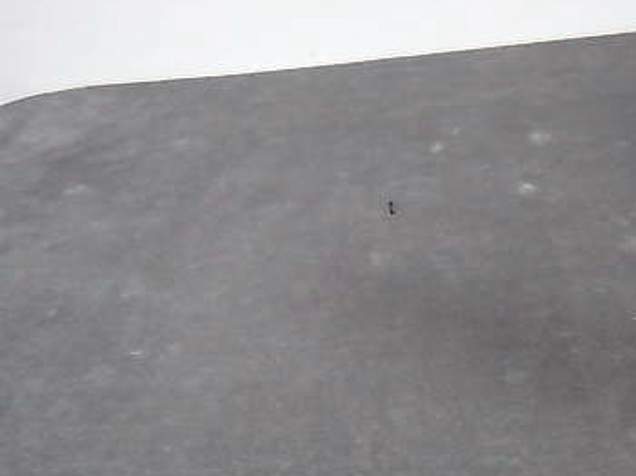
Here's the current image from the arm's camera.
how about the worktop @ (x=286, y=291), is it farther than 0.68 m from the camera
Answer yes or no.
No

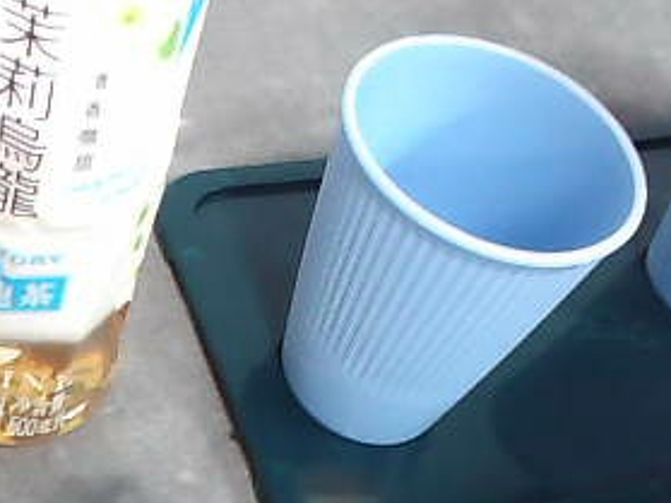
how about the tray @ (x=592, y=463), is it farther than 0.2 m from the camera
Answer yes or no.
Yes

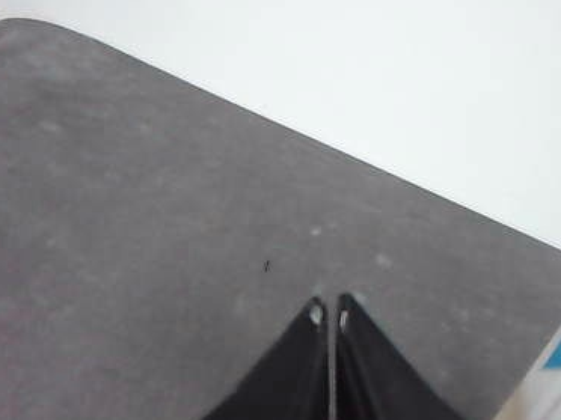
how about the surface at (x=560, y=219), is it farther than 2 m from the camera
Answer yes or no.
No

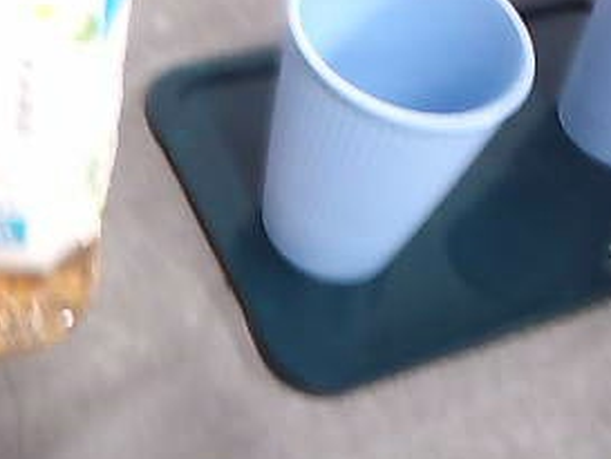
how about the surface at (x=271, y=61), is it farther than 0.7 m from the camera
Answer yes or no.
No

